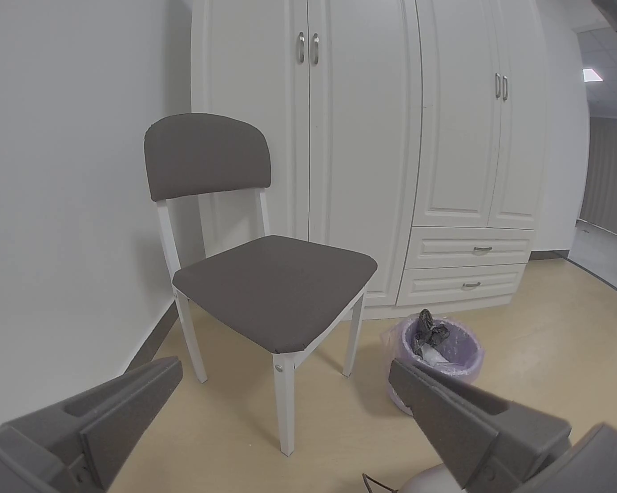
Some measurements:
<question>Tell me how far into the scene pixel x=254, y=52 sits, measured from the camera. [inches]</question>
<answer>23.6 in</answer>
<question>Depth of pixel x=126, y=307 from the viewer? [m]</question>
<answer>0.597 m</answer>
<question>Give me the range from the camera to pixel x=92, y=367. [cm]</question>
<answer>41.0 cm</answer>
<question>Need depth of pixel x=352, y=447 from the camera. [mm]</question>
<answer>491 mm</answer>
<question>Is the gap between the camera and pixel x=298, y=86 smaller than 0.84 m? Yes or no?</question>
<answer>yes</answer>
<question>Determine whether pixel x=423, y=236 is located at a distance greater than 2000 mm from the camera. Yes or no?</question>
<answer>no</answer>
